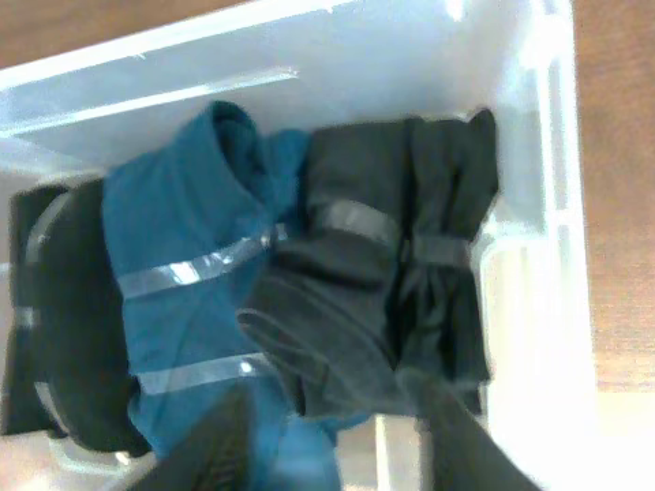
what is distance between the spot at pixel (48,287) and the spot at pixel (632,127)
Give it in cm. Answer: Approx. 36.3 cm.
Say which is nearer to the lens: the spot at pixel (352,306) or the spot at pixel (531,127). Answer: The spot at pixel (531,127).
Find the distance between the spot at pixel (403,321) and the camera. Give it in cm. Answer: Approx. 21.2 cm.
What's the range from the camera to the spot at pixel (48,287) (cm)? Answer: Approx. 28.3 cm.
Along the viewing direction, how far away is the spot at pixel (601,158) (cm)? Answer: Approx. 24.8 cm.
Checking: how far is the spot at pixel (632,127) from my camera right now (cm)? Answer: Approx. 24.4 cm.
Check: the spot at pixel (112,96) nearer than 10 cm to camera? Answer yes or no. Answer: No.
Any idea how far the spot at pixel (403,321) is from the spot at pixel (112,96) (cm)? Answer: Approx. 18.0 cm.
